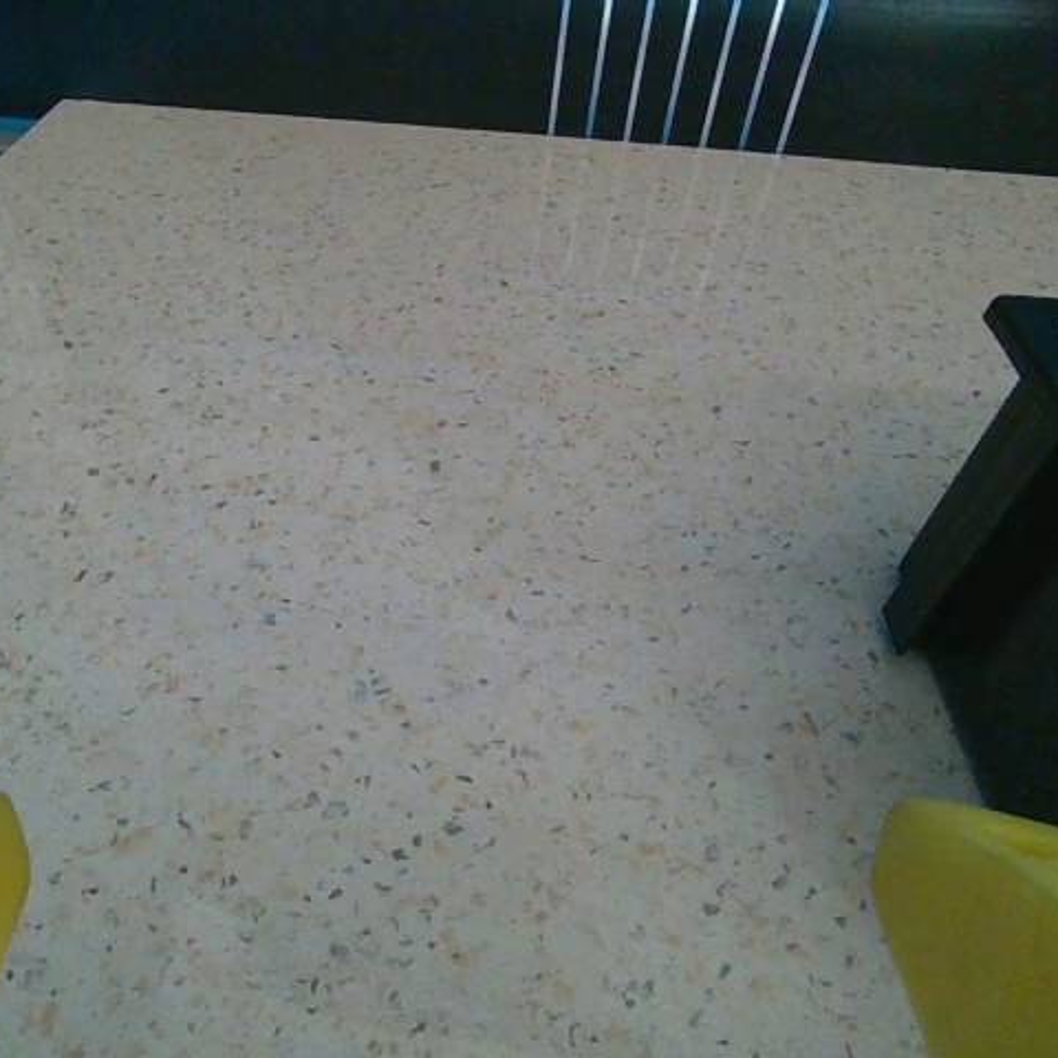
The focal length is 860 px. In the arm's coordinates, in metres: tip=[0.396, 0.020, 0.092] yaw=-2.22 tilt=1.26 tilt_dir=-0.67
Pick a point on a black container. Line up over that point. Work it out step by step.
Black container: pixel (1030, 598)
Spot straight below the gripper: (423, 1046)
Offset right in the picture ~ 0.118 m
Offset up in the picture ~ 0.069 m
Picture right, in the arm's axes = (cos(yaw), sin(yaw)) = (cos(-2.22), sin(-2.22)) = (-0.605, -0.797)
Picture up, in the arm's axes = (-sin(yaw), cos(yaw)) = (0.797, -0.605)
Move = offset right * picture right + offset up * picture up = 0.118 * (-0.605, -0.797) + 0.069 * (0.797, -0.605) = (-0.016, -0.136) m
Goal = tip + move = (0.396, 0.020) + (-0.016, -0.136) = (0.380, -0.116) m
Distance to move = sqrt((-0.016)**2 + (-0.136)**2) = 0.137 m
Lined up before the move (within 0.02 m)? 0.137 >= 0.02, so no
